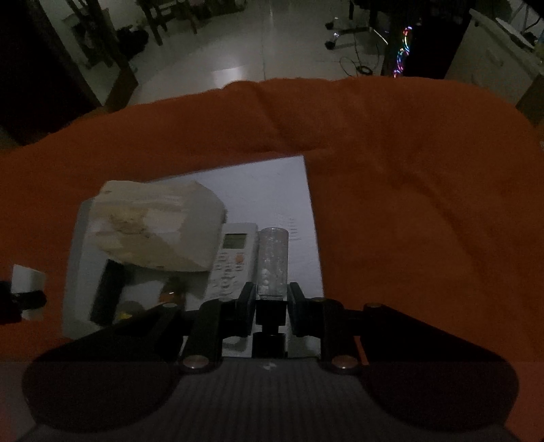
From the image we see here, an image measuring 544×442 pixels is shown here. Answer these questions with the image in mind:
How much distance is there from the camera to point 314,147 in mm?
352

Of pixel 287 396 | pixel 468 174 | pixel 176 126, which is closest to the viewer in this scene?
pixel 287 396

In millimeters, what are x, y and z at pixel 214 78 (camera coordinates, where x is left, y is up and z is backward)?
(314, 814, -1165)

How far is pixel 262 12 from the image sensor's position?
5.098ft

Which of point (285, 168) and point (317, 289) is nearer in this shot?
point (317, 289)

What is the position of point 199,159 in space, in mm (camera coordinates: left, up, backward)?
(112, 107, -364)

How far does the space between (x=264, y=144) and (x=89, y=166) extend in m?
0.35

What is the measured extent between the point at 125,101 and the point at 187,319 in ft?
5.11

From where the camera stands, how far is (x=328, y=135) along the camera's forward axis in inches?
13.98

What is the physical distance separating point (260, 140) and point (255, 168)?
0.231 feet

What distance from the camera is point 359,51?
1.16 metres

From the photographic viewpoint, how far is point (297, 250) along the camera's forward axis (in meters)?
0.27

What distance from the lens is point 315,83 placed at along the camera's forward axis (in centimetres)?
40.0

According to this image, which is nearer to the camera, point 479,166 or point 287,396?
point 287,396

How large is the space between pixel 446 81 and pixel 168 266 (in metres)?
0.63

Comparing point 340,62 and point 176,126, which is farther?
point 340,62

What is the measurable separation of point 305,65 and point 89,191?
1211mm

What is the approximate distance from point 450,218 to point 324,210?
187 mm

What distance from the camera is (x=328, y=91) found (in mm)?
389

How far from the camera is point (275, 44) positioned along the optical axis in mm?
1264

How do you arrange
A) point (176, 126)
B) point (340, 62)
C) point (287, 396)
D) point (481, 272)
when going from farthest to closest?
point (340, 62) > point (176, 126) > point (481, 272) > point (287, 396)

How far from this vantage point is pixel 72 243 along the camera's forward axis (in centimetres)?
32.8

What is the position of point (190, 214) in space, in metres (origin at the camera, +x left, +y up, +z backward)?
(0.078, 0.015, -0.230)
